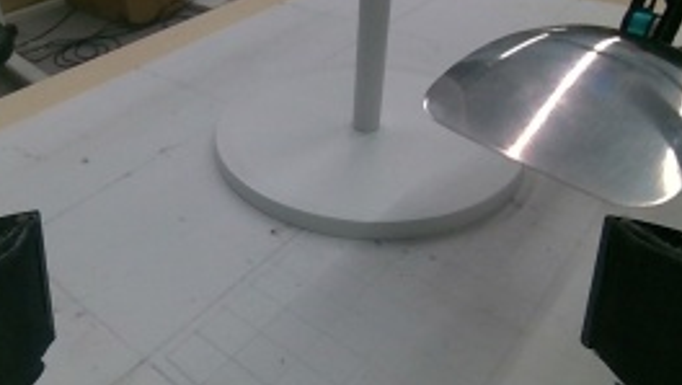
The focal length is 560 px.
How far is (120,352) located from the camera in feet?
0.825

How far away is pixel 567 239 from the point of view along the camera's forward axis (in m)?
0.331

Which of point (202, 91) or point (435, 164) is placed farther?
point (202, 91)

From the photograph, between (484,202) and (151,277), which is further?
(484,202)

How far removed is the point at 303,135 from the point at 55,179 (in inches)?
6.72

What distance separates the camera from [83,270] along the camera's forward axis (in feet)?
0.957

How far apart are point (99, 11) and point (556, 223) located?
2315mm

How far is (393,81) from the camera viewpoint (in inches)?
17.91

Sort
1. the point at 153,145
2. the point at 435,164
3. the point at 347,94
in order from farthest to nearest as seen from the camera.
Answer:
the point at 347,94, the point at 153,145, the point at 435,164

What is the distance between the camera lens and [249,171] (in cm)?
35.0

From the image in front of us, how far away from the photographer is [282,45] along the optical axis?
53.1 cm

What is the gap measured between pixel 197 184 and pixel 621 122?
0.239 m

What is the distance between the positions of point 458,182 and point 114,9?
216.9 cm

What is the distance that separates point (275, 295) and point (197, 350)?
0.049m

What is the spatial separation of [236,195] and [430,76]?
0.201m

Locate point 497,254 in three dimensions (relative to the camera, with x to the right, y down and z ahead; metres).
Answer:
(0.083, 0.034, 0.318)

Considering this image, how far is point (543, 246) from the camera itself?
12.80 inches

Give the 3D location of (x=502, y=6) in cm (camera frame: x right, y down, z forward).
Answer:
(16.5, -19.4, 61.9)

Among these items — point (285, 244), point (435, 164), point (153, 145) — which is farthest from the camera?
point (153, 145)

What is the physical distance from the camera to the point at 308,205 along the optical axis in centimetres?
32.7

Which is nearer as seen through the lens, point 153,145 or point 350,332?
point 350,332

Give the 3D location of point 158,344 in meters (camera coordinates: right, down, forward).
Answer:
(-0.087, 0.073, 0.257)

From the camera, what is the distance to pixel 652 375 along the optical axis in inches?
3.40
